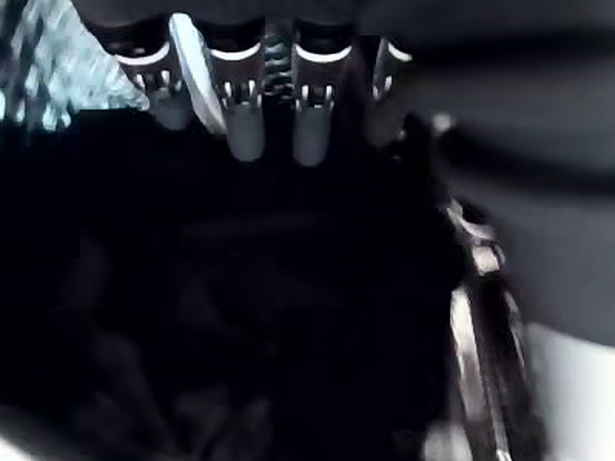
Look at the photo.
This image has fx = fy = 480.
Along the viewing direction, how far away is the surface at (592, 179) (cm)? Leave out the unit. 6.8
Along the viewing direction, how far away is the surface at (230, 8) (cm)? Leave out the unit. 8.4
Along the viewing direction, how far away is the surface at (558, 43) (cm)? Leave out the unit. 5.8
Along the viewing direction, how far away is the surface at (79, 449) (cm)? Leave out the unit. 8.1
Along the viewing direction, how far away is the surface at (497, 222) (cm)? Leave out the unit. 8.2
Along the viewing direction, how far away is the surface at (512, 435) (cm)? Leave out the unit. 16.0
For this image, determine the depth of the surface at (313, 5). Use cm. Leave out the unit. 7.9
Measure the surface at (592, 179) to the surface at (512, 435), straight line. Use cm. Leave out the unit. 12.0
